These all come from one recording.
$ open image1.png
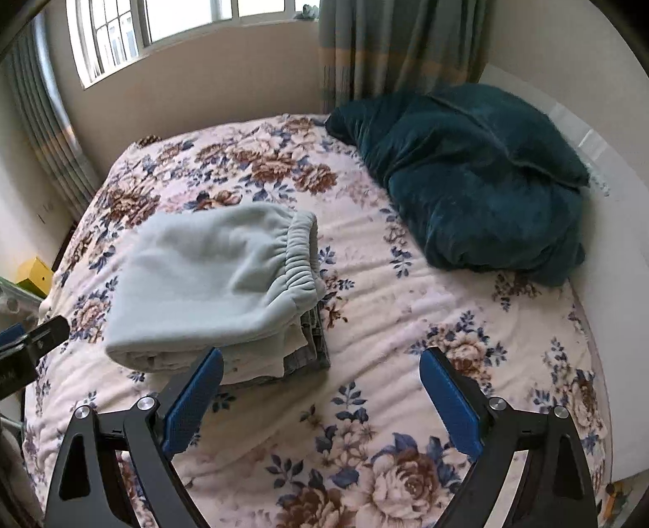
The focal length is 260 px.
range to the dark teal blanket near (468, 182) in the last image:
0.493m
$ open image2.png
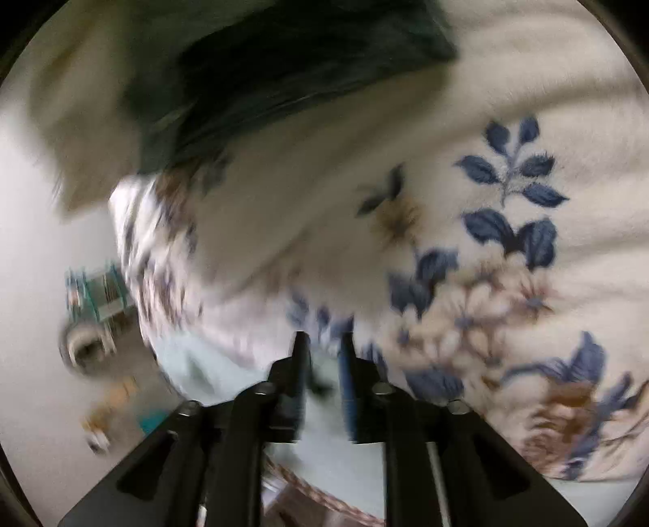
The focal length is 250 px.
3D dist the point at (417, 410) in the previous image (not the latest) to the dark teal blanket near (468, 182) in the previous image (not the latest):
0.484m
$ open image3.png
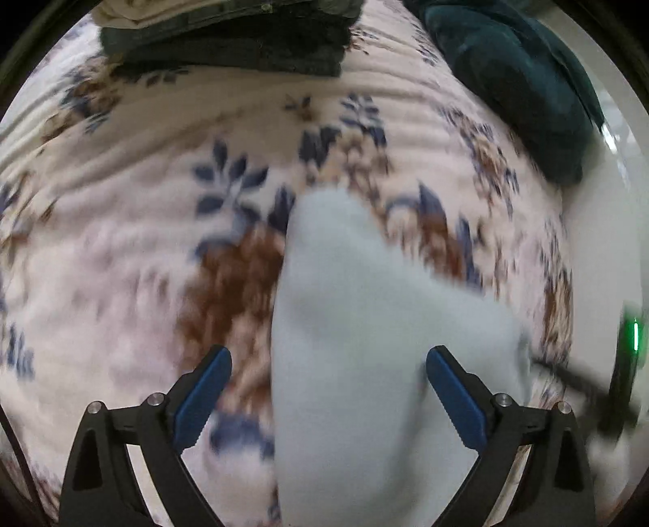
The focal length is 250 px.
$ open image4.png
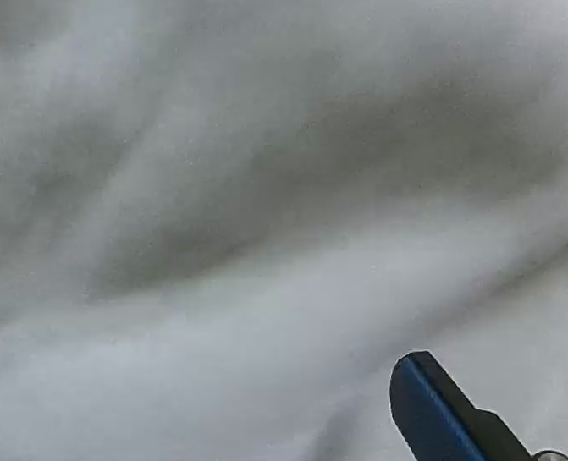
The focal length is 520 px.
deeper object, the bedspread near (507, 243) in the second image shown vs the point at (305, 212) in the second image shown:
the point at (305, 212) in the second image shown
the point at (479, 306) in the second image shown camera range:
0.096m
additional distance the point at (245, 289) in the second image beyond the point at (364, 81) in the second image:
0.099m
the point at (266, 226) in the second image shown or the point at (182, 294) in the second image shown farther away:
the point at (182, 294) in the second image shown
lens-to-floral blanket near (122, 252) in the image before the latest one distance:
0.152m
